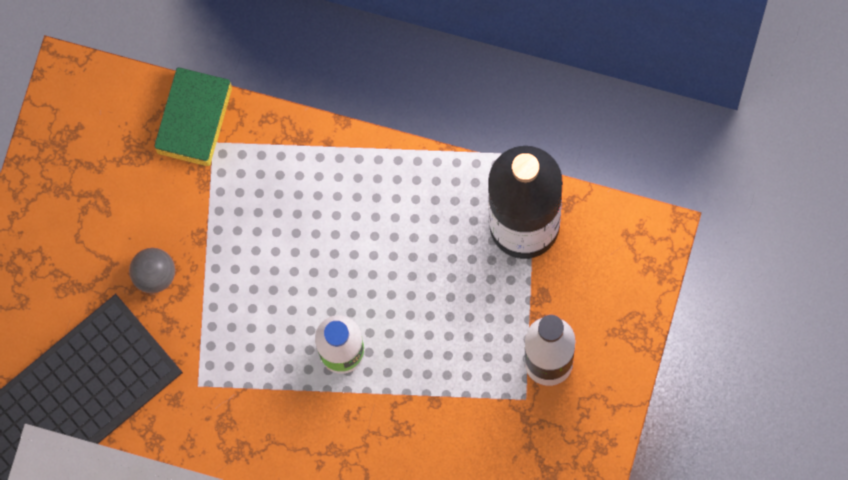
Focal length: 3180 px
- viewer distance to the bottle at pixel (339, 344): 3.80 m.
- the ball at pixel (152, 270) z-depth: 3.90 m.
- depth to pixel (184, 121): 3.96 m.
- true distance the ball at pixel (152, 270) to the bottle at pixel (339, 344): 0.27 m.
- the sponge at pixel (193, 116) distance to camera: 3.96 m.
